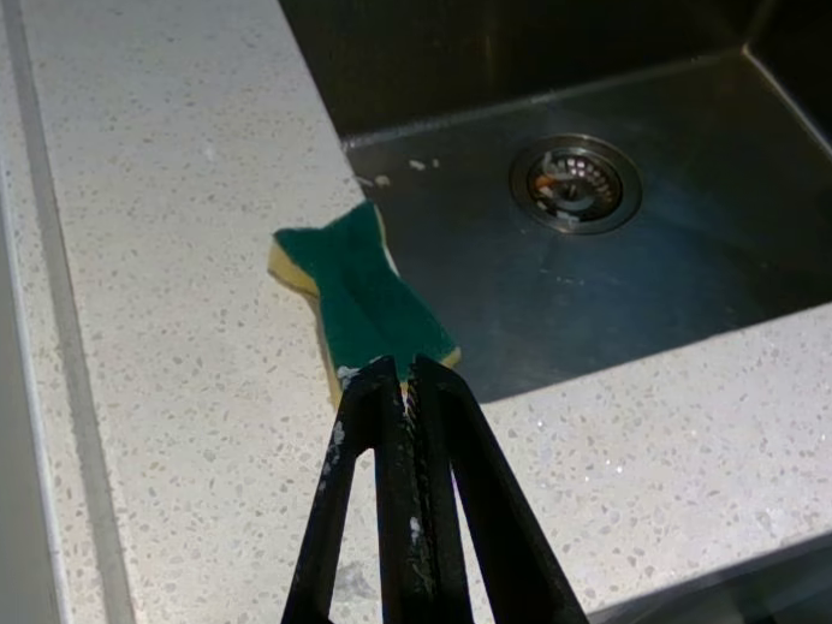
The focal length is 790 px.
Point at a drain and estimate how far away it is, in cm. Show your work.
Pixel: (572, 174)
Endpoints: (511, 184), (639, 184)
Size in pixels = 639 - 511 = 128 px
True size ~ 11.2 cm
Distance = focal length * true size / size in pixels = 790 * 11.2 / 128 = 69.1 cm
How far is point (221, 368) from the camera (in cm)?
35.3
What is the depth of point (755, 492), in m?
0.313
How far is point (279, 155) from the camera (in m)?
0.427
